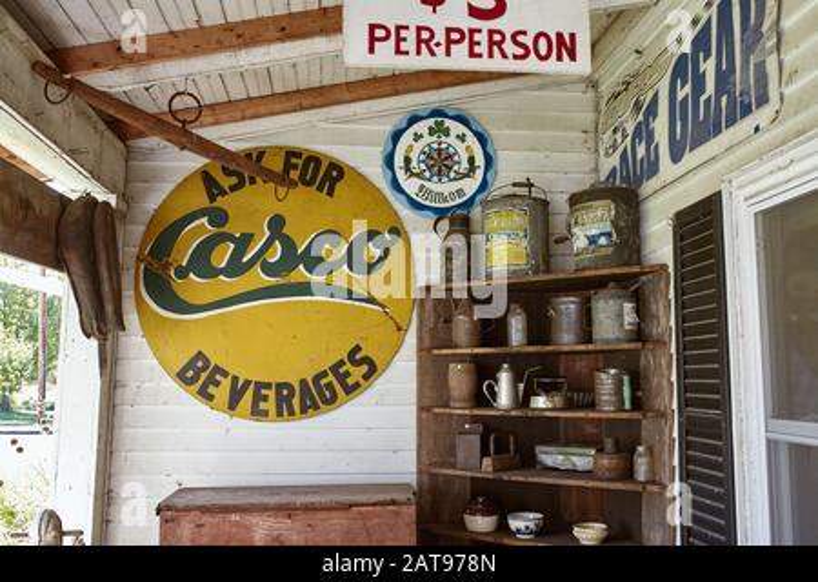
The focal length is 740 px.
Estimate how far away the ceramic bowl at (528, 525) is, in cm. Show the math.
Edges: (507, 523), (544, 523)
True span ≈ 17.7 cm
Span in the image = 544 - 507 = 37 px
Distance = focal length · true span / span in the image = 740 · 17.7 / 37 = 354.0 cm
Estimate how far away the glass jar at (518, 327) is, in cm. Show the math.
Edges: (516, 303), (517, 347)
True span ≈ 21.8 cm
Span in the image = √((517 - 516)² + (347 - 303)²) = 44 px
Distance = focal length · true span / span in the image = 740 · 21.8 / 44 = 366.6 cm
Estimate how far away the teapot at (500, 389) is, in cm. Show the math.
Edges: (503, 363), (503, 410)
True span ≈ 23.2 cm
Span in the image = 410 - 363 = 47 px
Distance = focal length · true span / span in the image = 740 · 23.2 / 47 = 365.3 cm
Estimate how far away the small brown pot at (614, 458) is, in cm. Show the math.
Edges: (612, 437), (612, 479)
True span ≈ 19.6 cm
Span in the image = 479 - 437 = 42 px
Distance = focal length · true span / span in the image = 740 · 19.6 / 42 = 345.3 cm
